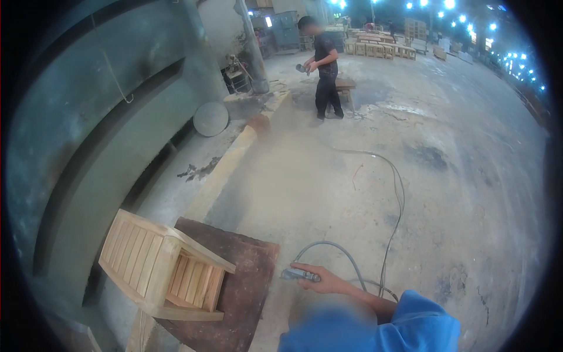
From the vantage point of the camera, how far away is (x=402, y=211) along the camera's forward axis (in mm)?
1402

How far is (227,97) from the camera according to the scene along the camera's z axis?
2651mm

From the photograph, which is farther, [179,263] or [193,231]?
[193,231]

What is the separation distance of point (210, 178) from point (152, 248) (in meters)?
1.025

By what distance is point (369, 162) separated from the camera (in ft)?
6.104

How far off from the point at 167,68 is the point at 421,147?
3557mm

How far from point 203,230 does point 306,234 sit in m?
0.886

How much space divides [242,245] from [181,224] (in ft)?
1.623

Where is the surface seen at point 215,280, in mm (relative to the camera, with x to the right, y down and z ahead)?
(-297, 452, 656)

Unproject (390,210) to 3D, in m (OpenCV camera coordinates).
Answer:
(1.005, 0.318, 1.465)

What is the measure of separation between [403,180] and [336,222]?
88.2 centimetres

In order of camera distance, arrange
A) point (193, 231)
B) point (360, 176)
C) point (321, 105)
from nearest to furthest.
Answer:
1. point (193, 231)
2. point (360, 176)
3. point (321, 105)

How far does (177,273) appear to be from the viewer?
696 mm

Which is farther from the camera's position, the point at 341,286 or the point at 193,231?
the point at 193,231

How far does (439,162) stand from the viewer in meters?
1.660

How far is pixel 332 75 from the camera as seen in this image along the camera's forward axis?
1908 millimetres

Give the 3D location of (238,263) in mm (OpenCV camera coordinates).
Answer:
(-231, 440, 820)

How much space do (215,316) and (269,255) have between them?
0.412 m

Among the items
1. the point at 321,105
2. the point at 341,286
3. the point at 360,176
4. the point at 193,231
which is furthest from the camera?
the point at 321,105

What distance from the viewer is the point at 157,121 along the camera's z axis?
1961 millimetres

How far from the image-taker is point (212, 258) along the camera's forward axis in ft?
2.054

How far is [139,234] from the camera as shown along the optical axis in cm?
47.1
